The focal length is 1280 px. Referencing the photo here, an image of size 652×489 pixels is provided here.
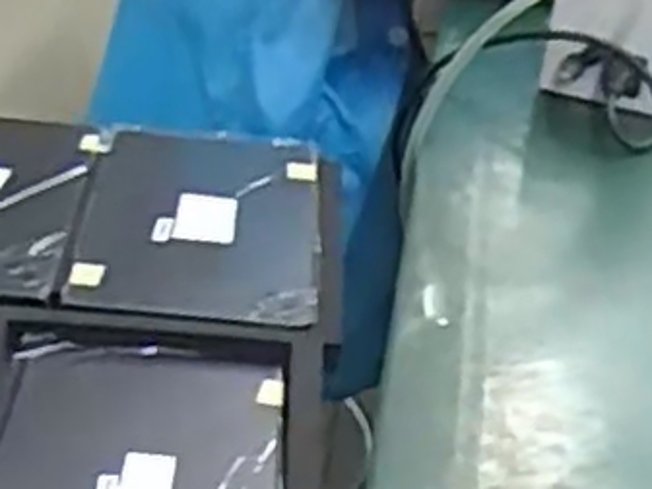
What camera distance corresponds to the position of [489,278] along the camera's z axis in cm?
75.6

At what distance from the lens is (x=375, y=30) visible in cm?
129.3

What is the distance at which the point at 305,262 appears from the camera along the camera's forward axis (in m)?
0.90

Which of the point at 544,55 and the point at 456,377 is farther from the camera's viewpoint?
the point at 544,55

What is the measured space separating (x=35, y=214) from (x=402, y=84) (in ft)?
1.84

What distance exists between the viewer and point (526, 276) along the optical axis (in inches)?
30.29

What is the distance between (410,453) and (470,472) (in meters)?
0.03

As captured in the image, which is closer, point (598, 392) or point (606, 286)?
point (598, 392)

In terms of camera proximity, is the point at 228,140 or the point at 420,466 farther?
the point at 228,140

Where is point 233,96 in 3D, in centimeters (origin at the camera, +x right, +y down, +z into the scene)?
(-9.0, -14.4, 125.8)

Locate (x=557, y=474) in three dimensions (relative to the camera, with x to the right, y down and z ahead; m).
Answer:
(0.112, 0.111, 0.611)

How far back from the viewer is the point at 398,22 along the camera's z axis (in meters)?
1.27

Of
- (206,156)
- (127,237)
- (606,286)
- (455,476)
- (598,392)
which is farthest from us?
(206,156)

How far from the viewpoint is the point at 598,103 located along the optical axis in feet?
3.13

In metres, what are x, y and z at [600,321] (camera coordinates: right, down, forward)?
(0.158, 0.044, 0.734)

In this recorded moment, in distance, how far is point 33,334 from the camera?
80.6cm

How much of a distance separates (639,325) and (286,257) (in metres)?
0.27

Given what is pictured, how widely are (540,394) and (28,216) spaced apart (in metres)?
0.41

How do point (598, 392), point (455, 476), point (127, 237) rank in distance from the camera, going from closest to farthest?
point (455, 476)
point (598, 392)
point (127, 237)

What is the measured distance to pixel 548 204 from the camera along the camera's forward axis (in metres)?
0.85

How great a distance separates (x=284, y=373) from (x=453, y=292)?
0.14 meters

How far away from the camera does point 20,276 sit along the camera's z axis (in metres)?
0.84

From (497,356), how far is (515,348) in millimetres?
14
